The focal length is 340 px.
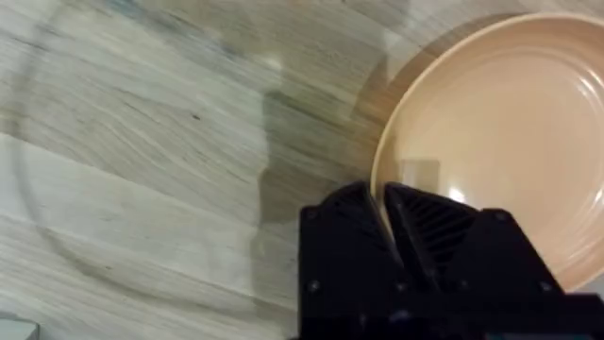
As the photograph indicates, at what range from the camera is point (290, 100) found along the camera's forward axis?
19.5 centimetres

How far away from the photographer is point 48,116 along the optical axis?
182mm

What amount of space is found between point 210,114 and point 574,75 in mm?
207

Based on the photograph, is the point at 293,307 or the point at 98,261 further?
the point at 293,307

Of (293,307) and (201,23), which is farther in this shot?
(293,307)

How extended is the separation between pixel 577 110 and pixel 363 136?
12.5 centimetres

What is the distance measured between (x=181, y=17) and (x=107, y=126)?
7.1 centimetres

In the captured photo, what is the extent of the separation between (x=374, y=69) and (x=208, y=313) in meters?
0.181

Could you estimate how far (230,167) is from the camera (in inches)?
7.86

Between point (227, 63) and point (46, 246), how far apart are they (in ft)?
0.484

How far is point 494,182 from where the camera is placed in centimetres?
20.9

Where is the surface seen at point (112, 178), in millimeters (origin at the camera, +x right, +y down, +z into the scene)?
(-105, 2, 193)

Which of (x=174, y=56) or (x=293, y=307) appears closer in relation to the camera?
(x=174, y=56)

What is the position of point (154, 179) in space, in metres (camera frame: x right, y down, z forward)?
(-0.083, 0.004, 0.196)

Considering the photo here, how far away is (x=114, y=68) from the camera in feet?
0.592

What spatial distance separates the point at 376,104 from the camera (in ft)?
0.659

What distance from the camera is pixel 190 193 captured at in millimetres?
200

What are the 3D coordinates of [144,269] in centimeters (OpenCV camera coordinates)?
(-9.3, 5.8, 20.7)

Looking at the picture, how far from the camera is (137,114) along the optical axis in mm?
187

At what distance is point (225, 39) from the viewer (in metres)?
0.184

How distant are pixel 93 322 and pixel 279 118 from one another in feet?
0.555
